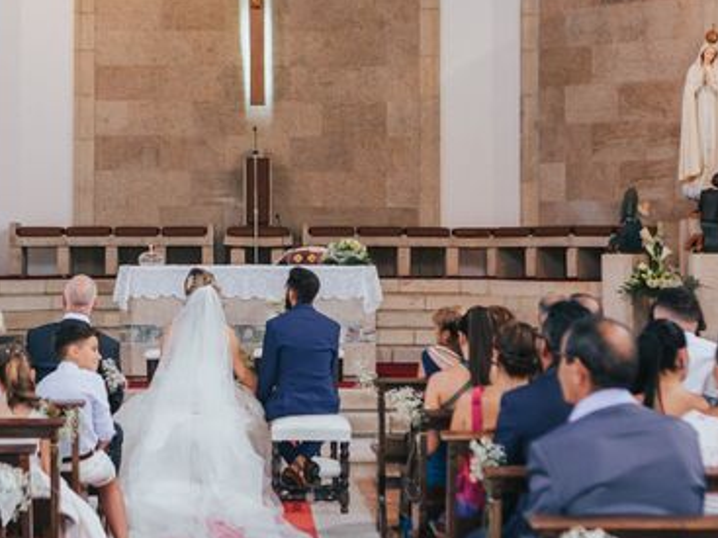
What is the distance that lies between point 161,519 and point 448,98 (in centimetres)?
939

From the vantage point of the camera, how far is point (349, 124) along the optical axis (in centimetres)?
1537

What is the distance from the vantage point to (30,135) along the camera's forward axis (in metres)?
14.8

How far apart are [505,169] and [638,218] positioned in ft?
8.15

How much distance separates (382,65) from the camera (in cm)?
1534

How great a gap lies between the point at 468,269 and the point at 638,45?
287 centimetres

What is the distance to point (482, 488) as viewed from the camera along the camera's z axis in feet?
15.2

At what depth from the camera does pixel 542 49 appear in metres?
15.1

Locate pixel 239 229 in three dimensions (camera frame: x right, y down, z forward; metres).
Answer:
(-1.22, -0.40, 14.42)

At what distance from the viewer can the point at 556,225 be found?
14.5 m

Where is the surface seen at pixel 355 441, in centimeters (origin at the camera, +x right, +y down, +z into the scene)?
(-3, 115, 957)

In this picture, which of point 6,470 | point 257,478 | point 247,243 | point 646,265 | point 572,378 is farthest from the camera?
point 247,243

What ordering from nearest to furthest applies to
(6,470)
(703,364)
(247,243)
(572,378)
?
1. (572,378)
2. (6,470)
3. (703,364)
4. (247,243)

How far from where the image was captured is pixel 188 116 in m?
15.3

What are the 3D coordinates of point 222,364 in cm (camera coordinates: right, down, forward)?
(-67, 47, 692)

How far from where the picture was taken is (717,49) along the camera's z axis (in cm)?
1361

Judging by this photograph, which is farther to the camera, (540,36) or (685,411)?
(540,36)

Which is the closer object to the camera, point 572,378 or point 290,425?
point 572,378

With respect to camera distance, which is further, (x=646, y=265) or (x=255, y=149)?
(x=255, y=149)

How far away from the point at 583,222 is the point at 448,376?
30.9ft

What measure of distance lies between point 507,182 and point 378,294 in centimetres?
479

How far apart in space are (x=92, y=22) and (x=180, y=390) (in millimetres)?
9011

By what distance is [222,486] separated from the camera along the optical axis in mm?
6515
